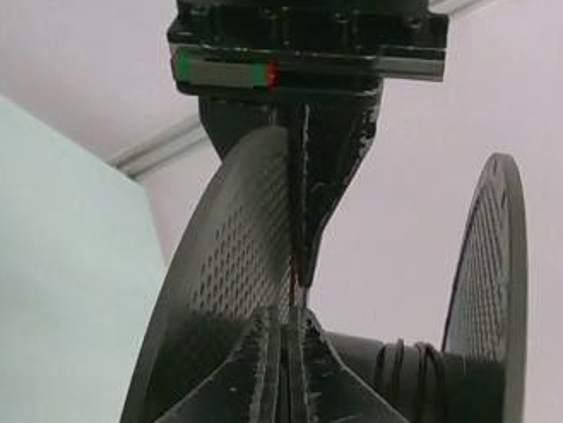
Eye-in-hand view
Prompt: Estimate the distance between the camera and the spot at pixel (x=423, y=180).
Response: Roughly 29.1 inches.

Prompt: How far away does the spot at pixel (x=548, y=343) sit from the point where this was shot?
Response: Roughly 25.2 inches.

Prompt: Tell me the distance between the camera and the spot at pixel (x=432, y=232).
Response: Roughly 28.3 inches.

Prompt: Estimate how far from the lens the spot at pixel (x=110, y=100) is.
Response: Roughly 30.7 inches.

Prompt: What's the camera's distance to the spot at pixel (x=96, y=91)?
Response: Roughly 29.8 inches.

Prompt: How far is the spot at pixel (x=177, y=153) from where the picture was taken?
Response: Roughly 34.2 inches.

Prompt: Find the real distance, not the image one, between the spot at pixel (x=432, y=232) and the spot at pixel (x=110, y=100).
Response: Roughly 15.5 inches.

